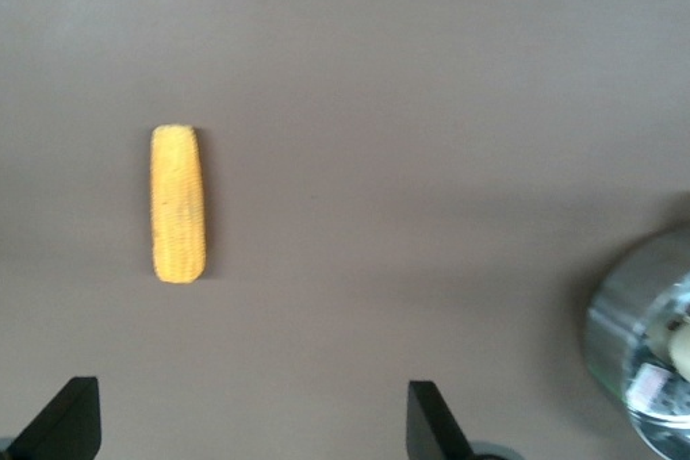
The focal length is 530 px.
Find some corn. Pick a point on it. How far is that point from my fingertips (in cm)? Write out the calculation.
Where the fingertips would meet: at (258, 392), depth ~ 16.4 cm
Corn: at (176, 173), depth ~ 49.0 cm
Forward = object depth - fingertip depth = 49.0 - 16.4 = 32.6 cm
Right of the fingertips ~ -9.8 cm
Down from the fingertips ~ -8.6 cm
Straight-line distance = sqrt(forward**2 + right**2 + down**2) = sqrt(32.6**2 + (-9.8)**2 + (-8.6)**2) = 35.1 cm
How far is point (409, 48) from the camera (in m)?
0.494
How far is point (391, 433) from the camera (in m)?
0.592
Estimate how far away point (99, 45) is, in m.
0.505
